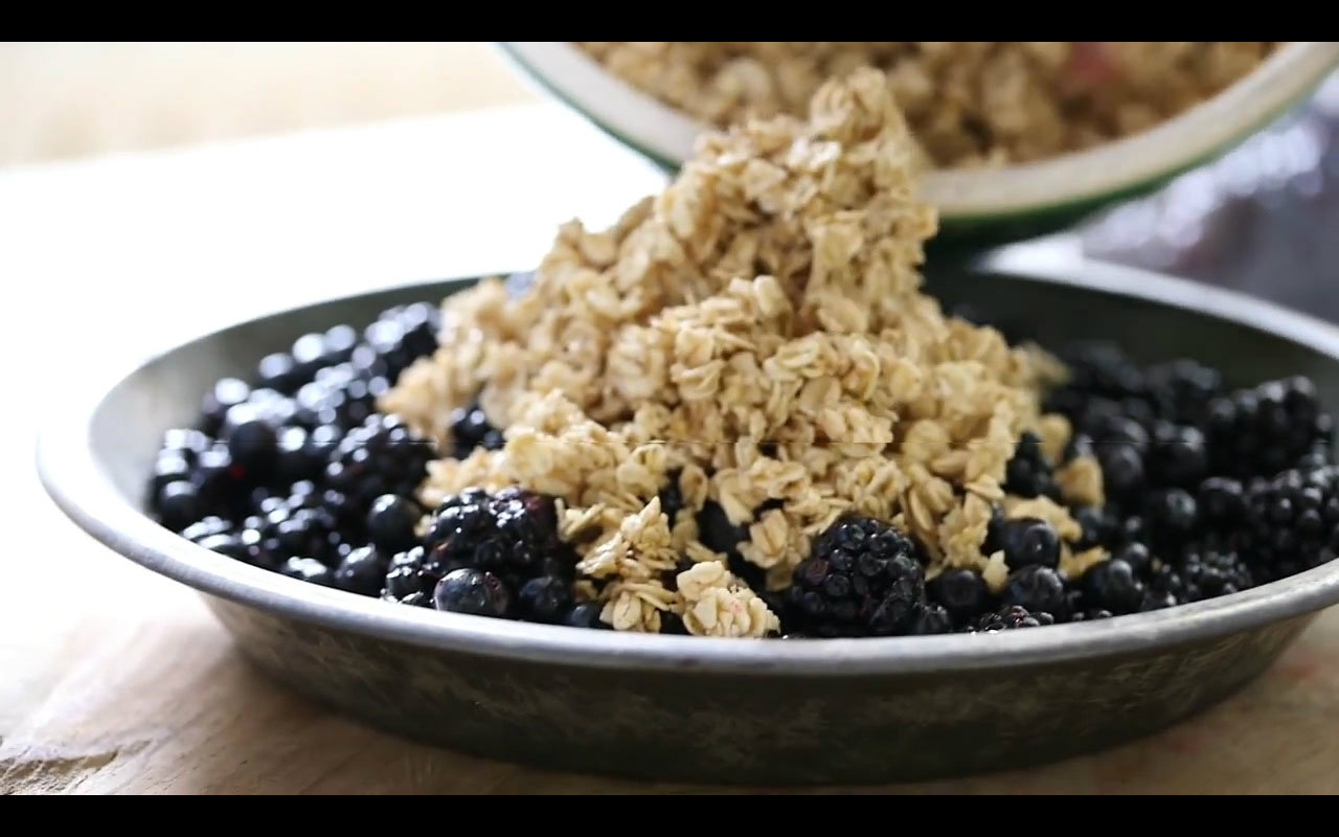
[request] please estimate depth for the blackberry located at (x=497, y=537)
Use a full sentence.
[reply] The range from the camera to the blackberry located at (x=497, y=537) is 35 centimetres.
